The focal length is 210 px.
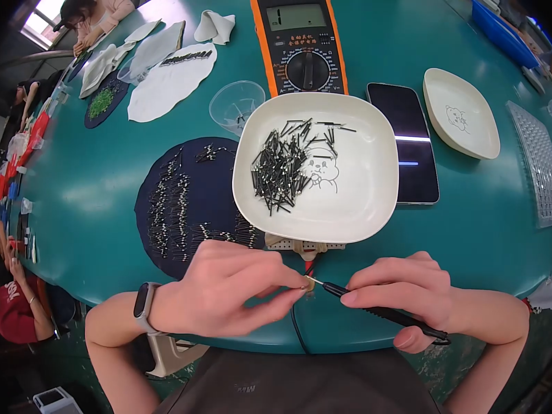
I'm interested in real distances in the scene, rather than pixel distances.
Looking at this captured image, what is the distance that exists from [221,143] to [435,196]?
272 millimetres

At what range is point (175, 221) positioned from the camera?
0.817ft

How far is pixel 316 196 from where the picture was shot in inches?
7.78

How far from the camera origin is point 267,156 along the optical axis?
211 millimetres

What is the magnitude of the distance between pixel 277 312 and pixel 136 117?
38.2cm

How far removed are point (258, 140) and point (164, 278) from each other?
0.21 m

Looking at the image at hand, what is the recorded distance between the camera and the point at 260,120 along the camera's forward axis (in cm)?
20.5

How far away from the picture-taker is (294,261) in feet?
0.70

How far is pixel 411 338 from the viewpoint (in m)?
0.09

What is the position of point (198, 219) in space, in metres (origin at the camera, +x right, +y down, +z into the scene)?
(-0.093, 0.015, 0.245)

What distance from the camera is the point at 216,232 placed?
240 millimetres

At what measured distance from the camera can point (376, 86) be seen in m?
0.23

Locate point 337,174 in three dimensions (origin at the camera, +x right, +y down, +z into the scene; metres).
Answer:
(0.059, -0.032, 0.198)

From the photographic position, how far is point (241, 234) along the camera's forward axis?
23.7 cm

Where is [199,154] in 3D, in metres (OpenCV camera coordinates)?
(-0.100, -0.070, 0.260)
